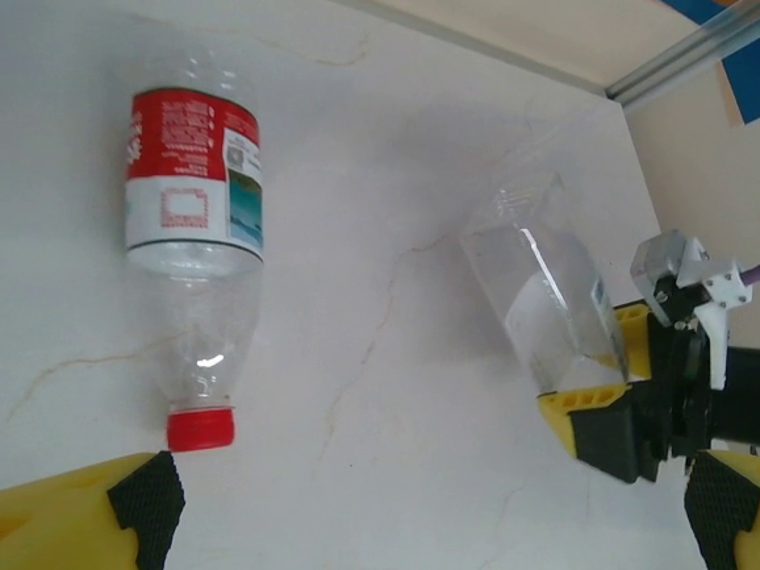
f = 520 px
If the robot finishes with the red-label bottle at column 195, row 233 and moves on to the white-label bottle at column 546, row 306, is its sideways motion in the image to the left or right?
right

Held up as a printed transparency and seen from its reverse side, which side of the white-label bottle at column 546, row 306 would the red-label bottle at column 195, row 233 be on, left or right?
right

